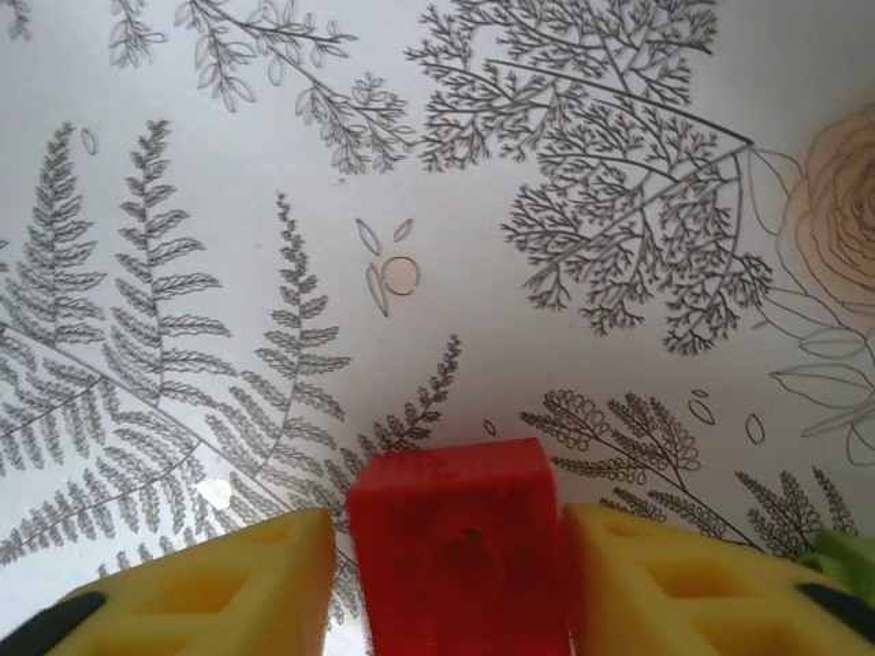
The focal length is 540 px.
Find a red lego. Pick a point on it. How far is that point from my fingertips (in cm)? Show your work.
Where the fingertips would meet: at (448, 530), depth ≈ 9.3 cm
Red lego: at (451, 547), depth ≈ 7.8 cm
Ahead = object depth - fingertip depth = 7.8 - 9.3 = -1.5 cm
Right of the fingertips ≈ 0.0 cm
Down from the fingertips ≈ -0.3 cm
Distance = √(ahead² + right² + down²) = √((-1.5)² + 0.0² + (-0.3)²) = 1.5 cm
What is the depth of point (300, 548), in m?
0.078
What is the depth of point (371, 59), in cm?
10.0
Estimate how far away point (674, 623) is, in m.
0.056
